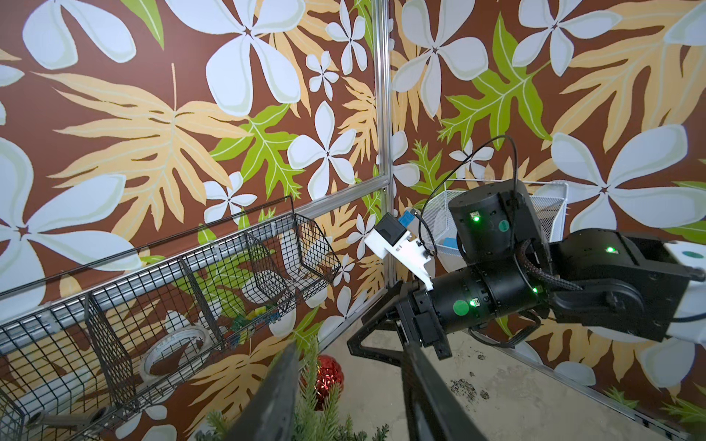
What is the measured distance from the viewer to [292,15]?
0.492m

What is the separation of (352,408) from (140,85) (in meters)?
0.687

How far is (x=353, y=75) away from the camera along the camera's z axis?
0.643 meters

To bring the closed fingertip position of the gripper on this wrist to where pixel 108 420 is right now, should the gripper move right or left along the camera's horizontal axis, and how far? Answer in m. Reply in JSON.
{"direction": "left", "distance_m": 0.270}

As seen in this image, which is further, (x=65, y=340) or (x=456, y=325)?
(x=65, y=340)

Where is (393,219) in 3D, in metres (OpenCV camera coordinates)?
(0.048, 0.001, 0.283)

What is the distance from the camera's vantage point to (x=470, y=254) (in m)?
0.250

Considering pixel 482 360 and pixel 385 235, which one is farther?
pixel 482 360

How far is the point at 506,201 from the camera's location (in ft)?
0.724

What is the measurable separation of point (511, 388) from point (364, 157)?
648 mm

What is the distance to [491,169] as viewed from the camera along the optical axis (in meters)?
0.584

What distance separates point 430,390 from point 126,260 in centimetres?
48.7

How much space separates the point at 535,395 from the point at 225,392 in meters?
0.691

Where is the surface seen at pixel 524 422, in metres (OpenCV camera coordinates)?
(0.352, 0.390, 0.502)

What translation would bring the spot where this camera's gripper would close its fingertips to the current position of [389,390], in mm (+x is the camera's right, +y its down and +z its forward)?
(90, 332, 490)

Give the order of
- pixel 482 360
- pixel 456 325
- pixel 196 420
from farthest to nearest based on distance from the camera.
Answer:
pixel 482 360, pixel 196 420, pixel 456 325

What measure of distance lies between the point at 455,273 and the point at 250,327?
33.8 cm

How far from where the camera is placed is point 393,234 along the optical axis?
0.279 meters

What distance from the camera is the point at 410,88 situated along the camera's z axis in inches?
26.34

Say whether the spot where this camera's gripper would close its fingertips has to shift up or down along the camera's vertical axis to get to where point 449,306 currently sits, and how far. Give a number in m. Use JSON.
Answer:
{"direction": "down", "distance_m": 0.033}

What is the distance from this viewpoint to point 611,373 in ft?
1.798

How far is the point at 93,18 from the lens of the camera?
31.1 cm

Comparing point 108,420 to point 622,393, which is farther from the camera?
point 622,393

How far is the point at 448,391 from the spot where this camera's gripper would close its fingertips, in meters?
0.038

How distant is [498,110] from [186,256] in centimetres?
66.9

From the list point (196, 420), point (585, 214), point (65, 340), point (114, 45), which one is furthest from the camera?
point (196, 420)

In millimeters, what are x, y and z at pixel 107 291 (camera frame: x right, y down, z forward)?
(-345, 97, 349)
